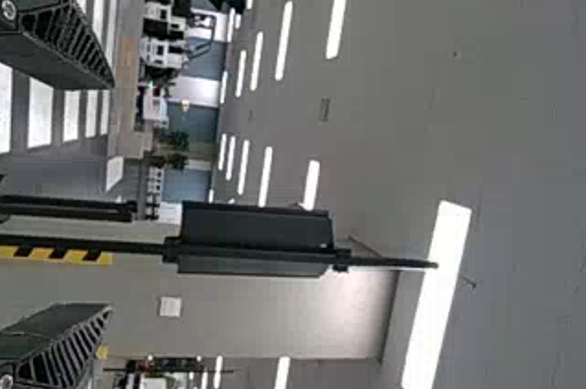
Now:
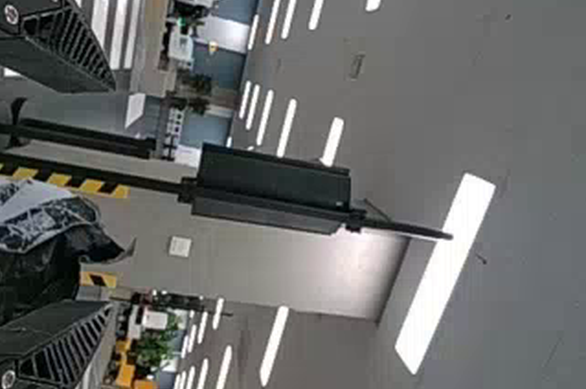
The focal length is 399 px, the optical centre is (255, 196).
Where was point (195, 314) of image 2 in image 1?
[195, 375]
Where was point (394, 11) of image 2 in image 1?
[353, 58]
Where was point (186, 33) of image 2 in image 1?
[158, 95]
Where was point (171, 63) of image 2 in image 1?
[147, 124]
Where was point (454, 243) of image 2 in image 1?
[441, 271]
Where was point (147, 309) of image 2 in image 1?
[144, 376]
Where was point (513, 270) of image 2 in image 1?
[502, 291]
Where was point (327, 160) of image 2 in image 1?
[308, 203]
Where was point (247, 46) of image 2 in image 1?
[218, 101]
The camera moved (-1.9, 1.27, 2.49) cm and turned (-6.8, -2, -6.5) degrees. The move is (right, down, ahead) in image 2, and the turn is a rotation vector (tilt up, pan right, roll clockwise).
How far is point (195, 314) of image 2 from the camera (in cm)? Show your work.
Same point in image 1: (195, 375)
Lens distortion: small
Corrected for the turn = (195, 375) rotated by (6.8, 2, 6.5) degrees = (195, 313)
Disparity in y = 313 - 314 = -1 px, too small to triangulate
Depth by eye ~ 919.0 cm
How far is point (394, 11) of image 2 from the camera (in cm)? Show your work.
Same point in image 1: (353, 58)
Lens distortion: small
Corrected for the turn = (353, 58) rotated by (6.8, 2, 6.5) degrees = (392, 15)
Disparity in y = 15 - 11 = 4 px, too small to triangulate
Depth by eye ~ 362.9 cm
